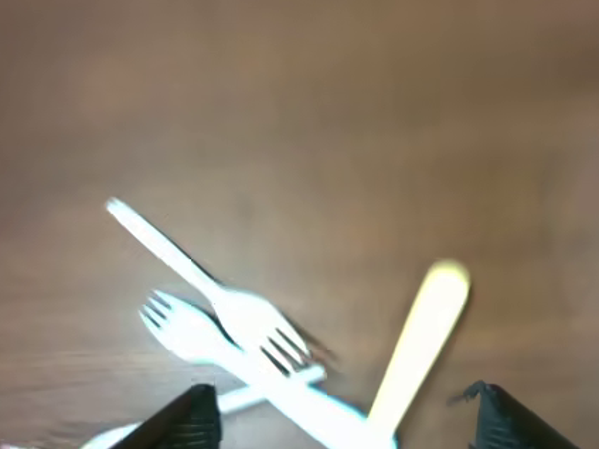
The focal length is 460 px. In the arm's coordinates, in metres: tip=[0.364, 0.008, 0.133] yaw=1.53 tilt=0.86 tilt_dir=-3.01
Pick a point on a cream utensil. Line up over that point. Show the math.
Cream utensil: at (414, 342)
Spot straight below the gripper: (403, 421)
Gap right in the image ≈ 0.006 m
Gap up in the image ≈ 0.038 m
Image right, in the arm's axes = (cos(yaw), sin(yaw)) = (cos(1.53), sin(1.53)) = (0.041, 0.999)
Image up, in the arm's axes = (-sin(yaw), cos(yaw)) = (-0.999, 0.041)
Move = gap right · image right + gap up · image up = 0.006 · (0.041, 0.999) + 0.038 · (-0.999, 0.041) = (-0.038, 0.008) m
Target = tip + move = (0.364, 0.008) + (-0.038, 0.008) = (0.326, 0.016) m
Length of the move = √((-0.038)² + 0.008²) = 0.039 m
Lined up before moving (within 0.02 m)? 0.039 ≥ 0.02, so no
